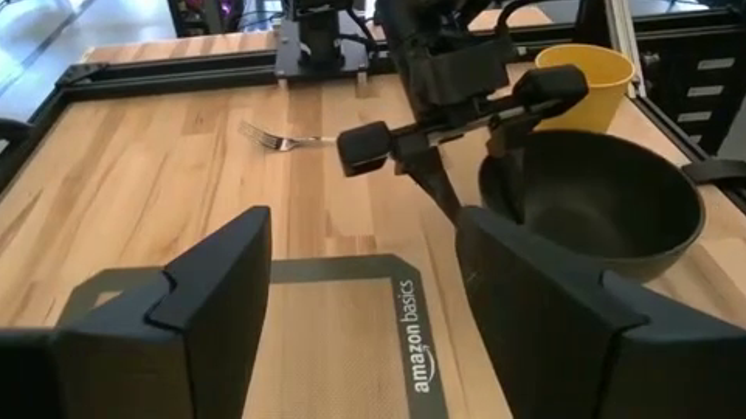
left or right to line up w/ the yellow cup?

With the gripper as reference, the yellow cup sits to the right.

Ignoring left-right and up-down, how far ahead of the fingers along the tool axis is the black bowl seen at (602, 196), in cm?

The gripper's remaining advance to be level with the black bowl is 28.8 centimetres.

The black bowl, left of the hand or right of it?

With the gripper as reference, the black bowl sits to the right.

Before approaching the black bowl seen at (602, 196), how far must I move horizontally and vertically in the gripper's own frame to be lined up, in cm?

In the end effector's frame, pointing the fingers straight at the black bowl seen at (602, 196) calls for a shift of 22.8 centimetres to the right and 13.1 centimetres down.

